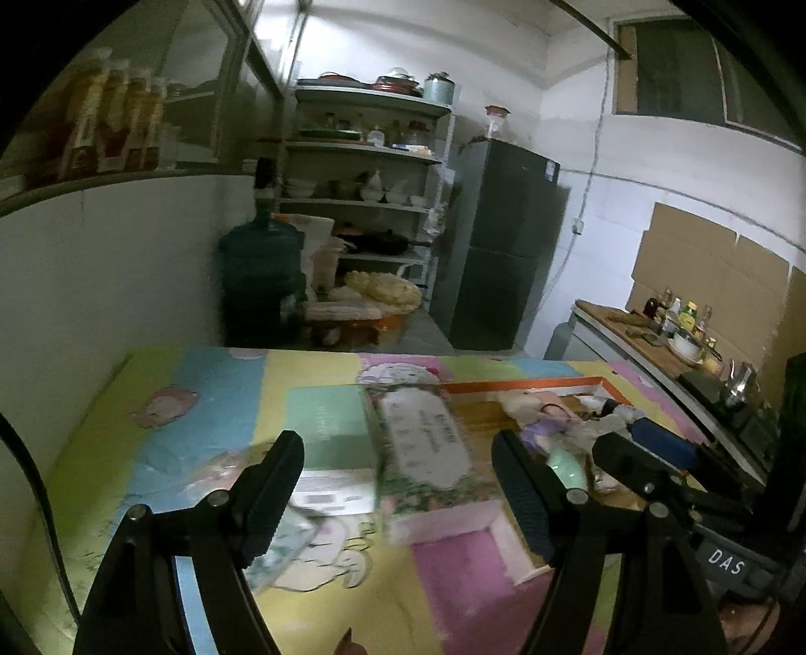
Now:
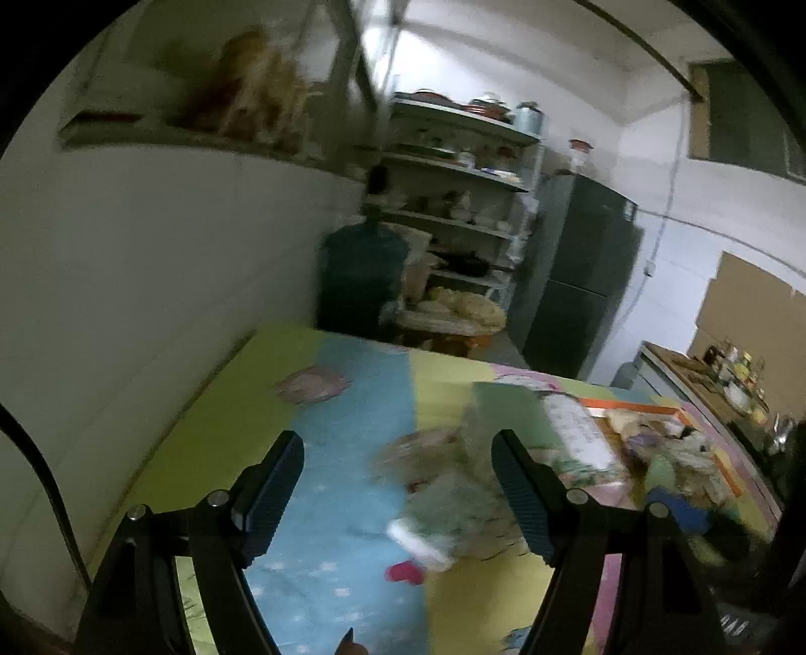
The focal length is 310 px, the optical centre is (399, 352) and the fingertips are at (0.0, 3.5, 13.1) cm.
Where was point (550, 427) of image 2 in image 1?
[384, 434]
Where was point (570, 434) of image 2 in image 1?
[408, 442]
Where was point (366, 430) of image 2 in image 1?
[205, 449]
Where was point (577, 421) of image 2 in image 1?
[424, 422]
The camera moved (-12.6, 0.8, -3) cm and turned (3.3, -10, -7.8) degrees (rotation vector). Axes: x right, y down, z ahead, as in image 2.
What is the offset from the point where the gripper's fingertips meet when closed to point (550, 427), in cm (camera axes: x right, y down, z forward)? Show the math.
Match in image 1: (384, 434)
Lens distortion: too large to triangulate
Estimated depth ~ 24.8 cm
Right of the camera ~ 13.4 cm
Down from the camera ~ 6.7 cm
From the fingertips = (right, down, depth) - fingertips = (13.4, 6.7, 24.8) - (0.0, 3.5, 13.1) = (13.4, 3.2, 11.7) cm
If I closed now, would that point be between the fingertips? no
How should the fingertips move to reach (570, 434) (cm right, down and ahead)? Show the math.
Match in image 1: (408, 442)
Lens distortion: too large to triangulate
Estimated depth ~ 25.3 cm
Right of the camera ~ 16.1 cm
Down from the camera ~ 7.8 cm
From the fingertips = (right, down, depth) - fingertips = (16.1, 7.8, 25.3) - (0.0, 3.5, 13.1) = (16.1, 4.3, 12.2) cm
If I closed now, would that point be between the fingertips? no
